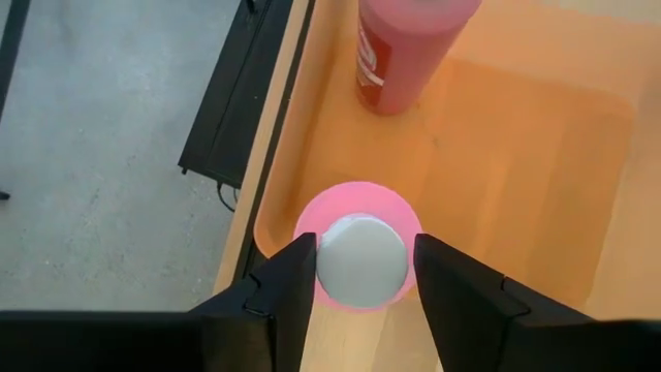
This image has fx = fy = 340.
[request] Which lies nearer to the arm's fingertips, the pink bottle at [359, 257] or the orange tray at [537, 134]?
[reply] The pink bottle.
